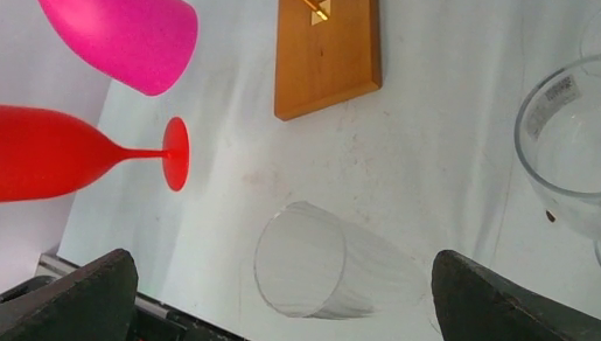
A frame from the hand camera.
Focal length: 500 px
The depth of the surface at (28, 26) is 0.786 m.
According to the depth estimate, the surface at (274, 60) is 0.600 m from the camera.
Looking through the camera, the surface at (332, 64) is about 0.513 m away.
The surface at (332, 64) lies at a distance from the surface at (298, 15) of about 0.091 m.
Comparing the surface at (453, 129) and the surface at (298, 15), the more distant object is the surface at (298, 15).
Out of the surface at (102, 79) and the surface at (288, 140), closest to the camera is the surface at (288, 140).
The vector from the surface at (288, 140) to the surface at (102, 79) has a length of 0.493 m.
